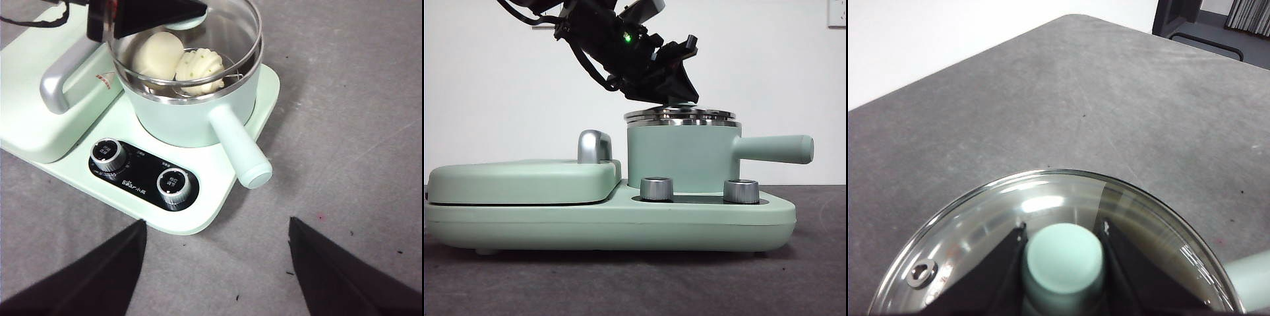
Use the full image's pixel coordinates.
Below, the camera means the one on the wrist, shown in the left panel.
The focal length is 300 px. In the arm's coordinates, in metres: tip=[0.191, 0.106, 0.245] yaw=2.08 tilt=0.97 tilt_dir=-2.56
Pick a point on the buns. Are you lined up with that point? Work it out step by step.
Buns: at (176, 60)
Where the gripper would land if lowered straight down: (236, 307)
Offset right in the image ≈ -0.057 m
Offset up in the image ≈ 0.230 m
Image right, in the arm's axes = (cos(yaw), sin(yaw)) = (cos(2.08), sin(2.08)) = (-0.487, 0.873)
Image up, in the arm's axes = (-sin(yaw), cos(yaw)) = (-0.873, -0.487)
Move = offset right · image right + offset up · image up = -0.057 · (-0.487, 0.873) + 0.230 · (-0.873, -0.487) = (-0.173, -0.162) m
Goal = tip + move = (0.191, 0.106) + (-0.173, -0.162) = (0.018, -0.056) m
Length of the move = √((-0.173)² + (-0.162)²) = 0.237 m
Lined up (within 0.02 m)? 0.237 ≥ 0.02, so no
